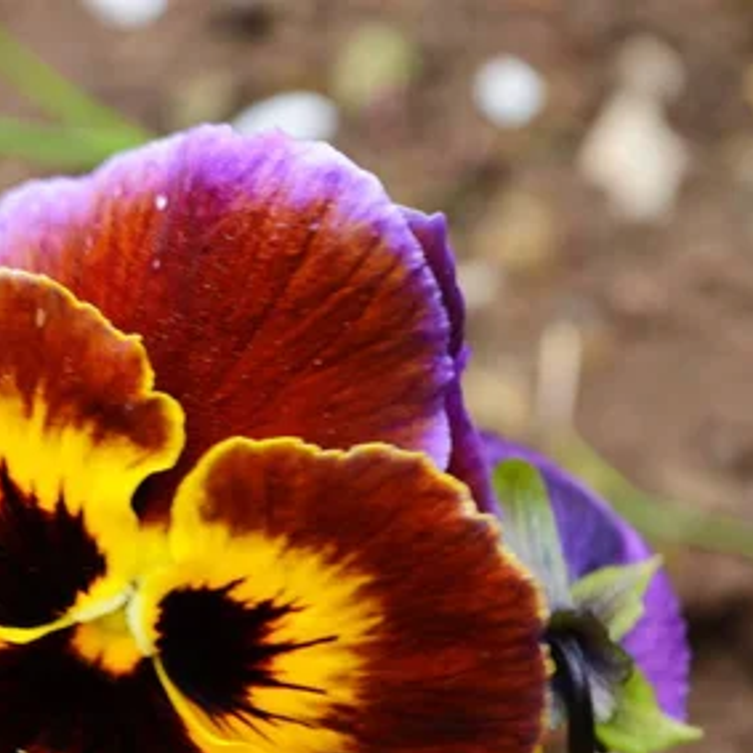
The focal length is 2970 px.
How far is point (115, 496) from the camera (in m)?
0.202
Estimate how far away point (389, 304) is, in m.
0.200
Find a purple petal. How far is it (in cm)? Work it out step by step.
Pixel: (246, 288)
Edge pixels: (1, 203), (453, 363)
Size in the image = √((453 − 1)² + (363 − 203)²) = 479 px
Physical size ≈ 3.3 cm
Distance = focal length × physical size ÷ size in the image = 2970 × 3.3 ÷ 479 = 20.5 cm
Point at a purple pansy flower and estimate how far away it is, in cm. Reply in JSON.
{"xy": [137, 576], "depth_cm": 20.6}
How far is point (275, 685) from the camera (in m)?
0.202
